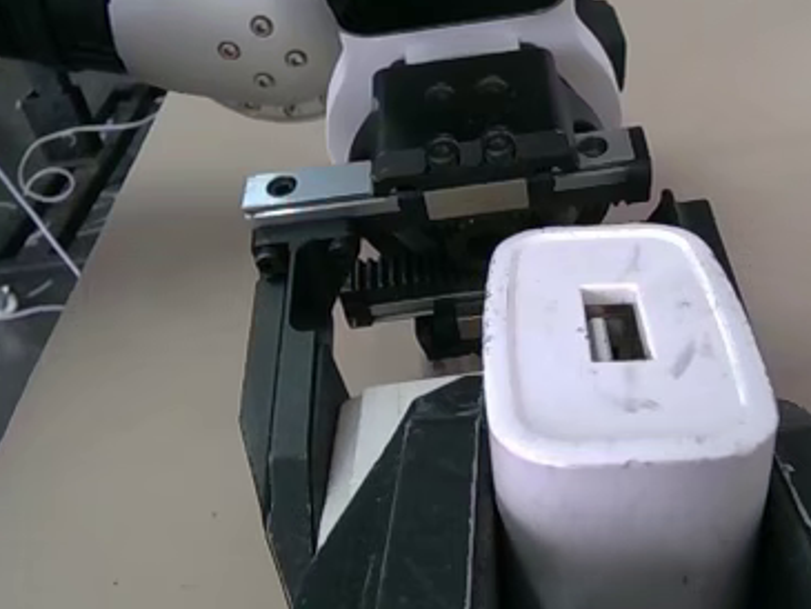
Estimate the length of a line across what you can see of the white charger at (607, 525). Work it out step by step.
Physical size ≈ 2.0 cm
Endpoints: (503, 525), (761, 525)
Size in the image = 761 - 503 = 258 px
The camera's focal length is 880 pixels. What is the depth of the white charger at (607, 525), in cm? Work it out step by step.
Depth = focal length * physical size / size in the image = 880 * 2.0 / 258 = 6.8 cm
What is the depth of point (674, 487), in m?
0.07
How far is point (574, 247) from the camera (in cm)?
9.2
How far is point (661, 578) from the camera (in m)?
0.07
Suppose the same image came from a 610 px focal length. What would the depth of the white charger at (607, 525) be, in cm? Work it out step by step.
Depth = focal length * physical size / size in the image = 610 * 2.0 / 258 = 4.7 cm
